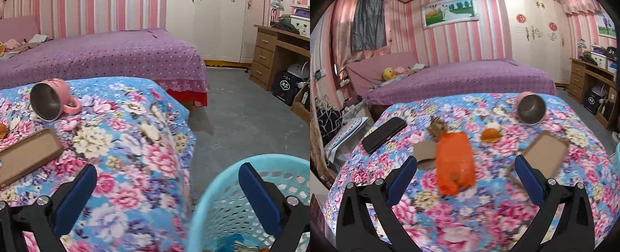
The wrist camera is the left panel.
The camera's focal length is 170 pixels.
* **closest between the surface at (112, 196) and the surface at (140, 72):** the surface at (112, 196)
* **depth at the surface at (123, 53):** 90.7 cm
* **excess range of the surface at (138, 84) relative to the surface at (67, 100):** 9.4 cm
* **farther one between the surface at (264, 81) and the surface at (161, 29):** the surface at (161, 29)
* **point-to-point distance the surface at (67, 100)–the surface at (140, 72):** 70.4 cm
